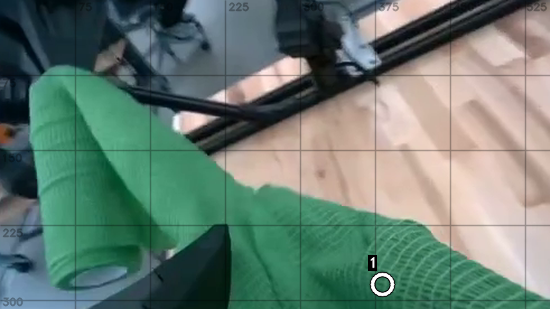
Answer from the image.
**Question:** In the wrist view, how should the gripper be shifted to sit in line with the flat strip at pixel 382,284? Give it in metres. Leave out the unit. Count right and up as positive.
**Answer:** [0.018, 0.000]

